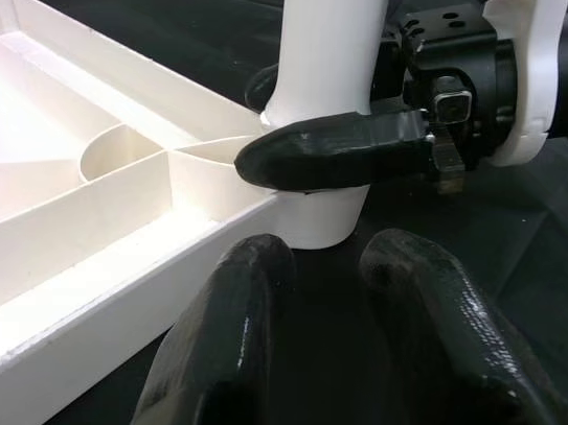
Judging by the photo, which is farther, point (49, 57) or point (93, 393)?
point (49, 57)

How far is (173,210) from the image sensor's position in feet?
0.667

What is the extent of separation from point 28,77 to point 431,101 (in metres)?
0.245

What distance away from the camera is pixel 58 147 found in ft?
0.792

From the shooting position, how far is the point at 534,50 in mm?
140

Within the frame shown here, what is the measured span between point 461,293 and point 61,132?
0.252m

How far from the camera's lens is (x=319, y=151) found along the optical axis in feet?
0.459

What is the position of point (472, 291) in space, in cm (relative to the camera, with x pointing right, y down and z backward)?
(3.0, 1.3, -6.7)

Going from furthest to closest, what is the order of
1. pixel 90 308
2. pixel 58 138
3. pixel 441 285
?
pixel 58 138
pixel 90 308
pixel 441 285

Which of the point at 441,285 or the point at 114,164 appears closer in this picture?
the point at 441,285

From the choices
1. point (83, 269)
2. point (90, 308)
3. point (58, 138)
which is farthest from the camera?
point (58, 138)

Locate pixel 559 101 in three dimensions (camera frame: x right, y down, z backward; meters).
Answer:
(0.099, -0.040, -0.151)

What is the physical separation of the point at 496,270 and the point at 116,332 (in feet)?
0.527

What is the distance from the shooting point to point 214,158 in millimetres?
198

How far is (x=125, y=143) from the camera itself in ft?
0.683

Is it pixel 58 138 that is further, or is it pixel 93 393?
pixel 58 138

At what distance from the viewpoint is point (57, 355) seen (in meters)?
0.116

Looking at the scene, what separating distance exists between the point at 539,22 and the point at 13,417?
19.7 cm

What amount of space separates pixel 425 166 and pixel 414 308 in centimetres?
8.4

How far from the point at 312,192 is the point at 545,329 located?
11.2cm

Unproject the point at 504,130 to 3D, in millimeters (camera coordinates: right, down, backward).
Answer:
(81, -30, -155)

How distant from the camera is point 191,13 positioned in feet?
1.363

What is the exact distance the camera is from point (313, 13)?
0.148 m
